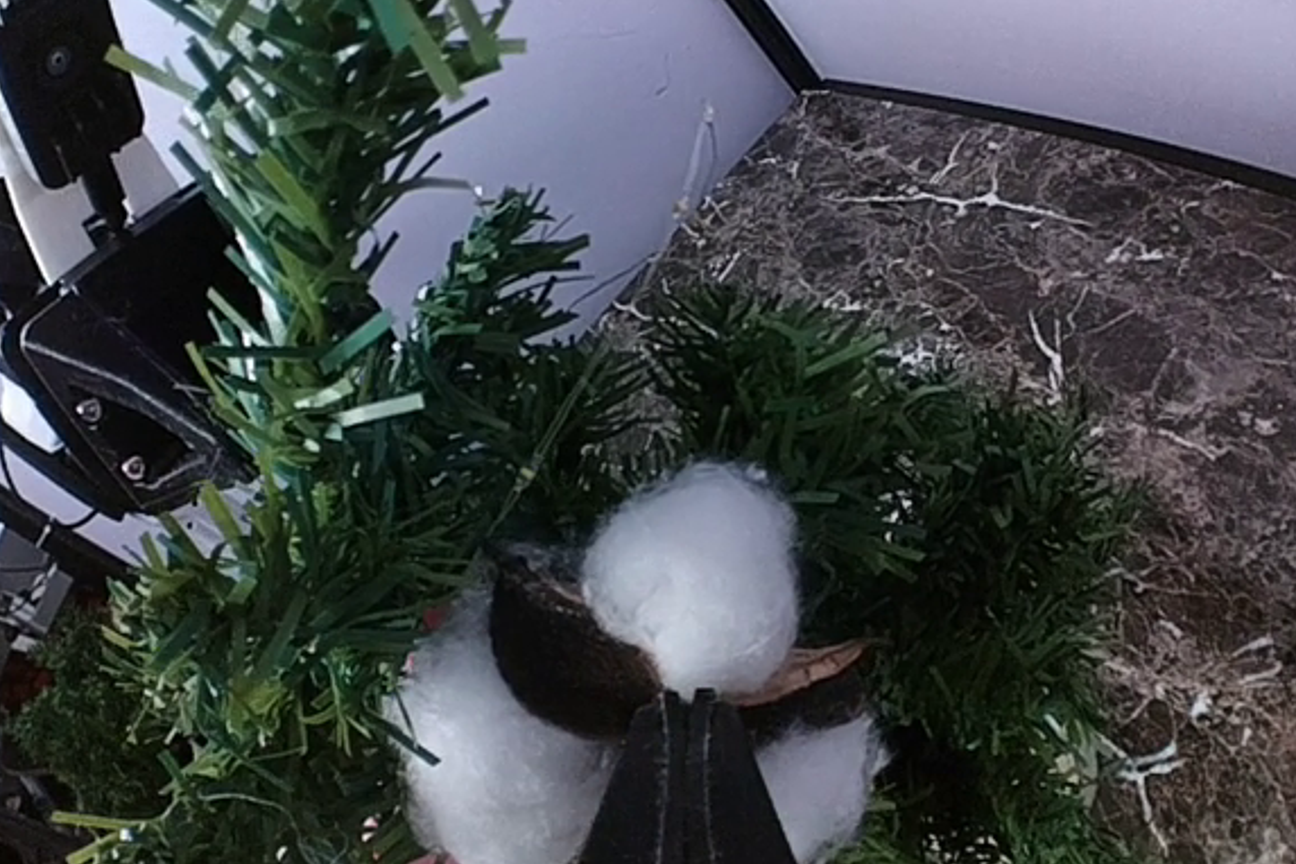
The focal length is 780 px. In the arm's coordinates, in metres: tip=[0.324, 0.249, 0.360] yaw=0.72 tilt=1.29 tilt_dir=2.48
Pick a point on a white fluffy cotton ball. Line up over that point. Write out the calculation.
White fluffy cotton ball: at (690, 582)
Going straight down, the gripper lands at: (1084, 848)
Gap right in the picture: about 0.010 m, after correcting for the viewing angle (in raw pixels, the point is left of the landing spot)
Gap up in the picture: about 0.014 m
Picture right, in the arm's axes = (cos(yaw), sin(yaw)) = (cos(0.72), sin(0.72)) = (0.752, 0.659)
Picture up, in the arm's axes = (-sin(yaw), cos(yaw)) = (-0.659, 0.752)
Move = gap right * picture right + gap up * picture up = 0.010 * (0.752, 0.659) + 0.014 * (-0.659, 0.752) = (-0.002, 0.017) m
Target = tip + move = (0.324, 0.249) + (-0.002, 0.017) = (0.322, 0.266) m
Distance to move = sqrt((-0.002)^2 + 0.017^2) = 0.017 m
Lined up before the move (within 0.02 m)? 0.017 < 0.02, so yes
